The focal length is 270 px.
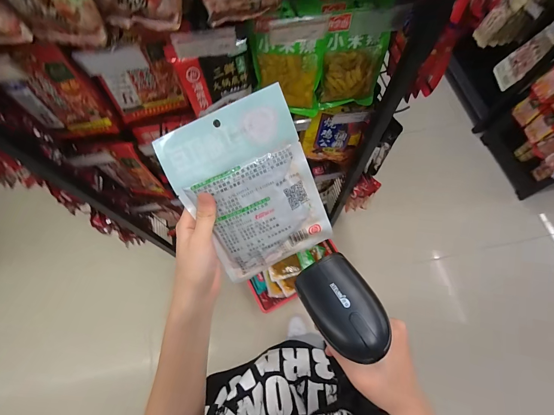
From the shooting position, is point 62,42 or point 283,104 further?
point 62,42

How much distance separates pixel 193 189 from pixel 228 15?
0.359 meters

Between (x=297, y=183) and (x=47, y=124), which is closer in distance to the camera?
(x=297, y=183)

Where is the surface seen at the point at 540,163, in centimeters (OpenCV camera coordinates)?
(132.0, -22.1, 136.5)

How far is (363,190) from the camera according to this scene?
1002mm

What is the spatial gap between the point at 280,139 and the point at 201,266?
155mm

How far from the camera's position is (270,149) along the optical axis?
28.7 cm

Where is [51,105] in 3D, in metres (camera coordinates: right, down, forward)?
(-0.485, -0.220, 0.584)

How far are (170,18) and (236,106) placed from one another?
0.342 meters

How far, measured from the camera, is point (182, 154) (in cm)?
28.0

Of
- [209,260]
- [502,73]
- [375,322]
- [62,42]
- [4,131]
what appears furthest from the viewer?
[502,73]

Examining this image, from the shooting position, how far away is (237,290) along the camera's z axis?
1.289 meters

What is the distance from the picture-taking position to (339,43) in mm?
574

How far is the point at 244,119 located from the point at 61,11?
394mm

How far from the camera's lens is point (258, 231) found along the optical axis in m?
0.318

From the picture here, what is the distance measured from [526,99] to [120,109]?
1.772 meters

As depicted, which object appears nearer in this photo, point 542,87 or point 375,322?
point 375,322

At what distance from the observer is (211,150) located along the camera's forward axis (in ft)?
0.917

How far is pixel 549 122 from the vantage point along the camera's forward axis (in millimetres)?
1234

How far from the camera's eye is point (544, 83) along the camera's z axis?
1.191 metres

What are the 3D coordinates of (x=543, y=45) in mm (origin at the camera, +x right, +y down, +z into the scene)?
(1262, -766, 1286)

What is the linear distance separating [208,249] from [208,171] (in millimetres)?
82

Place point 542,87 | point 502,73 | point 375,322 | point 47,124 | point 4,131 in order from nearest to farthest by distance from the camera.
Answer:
point 375,322
point 4,131
point 47,124
point 542,87
point 502,73
